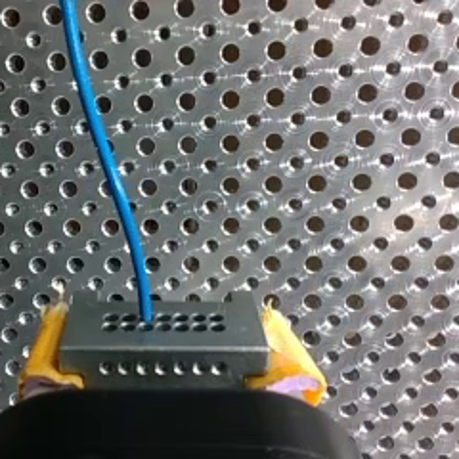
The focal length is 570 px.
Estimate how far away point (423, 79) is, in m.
0.253
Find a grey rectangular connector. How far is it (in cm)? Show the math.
Pixel: (199, 349)
Edges: (62, 340), (264, 340)
Size in the image = 264 - 62 = 202 px
Real size: about 4.0 cm
Distance = focal length * real size / size in the image = 570 * 4.0 / 202 = 11.3 cm
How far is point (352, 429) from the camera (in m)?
0.307
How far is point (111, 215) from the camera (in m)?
0.288
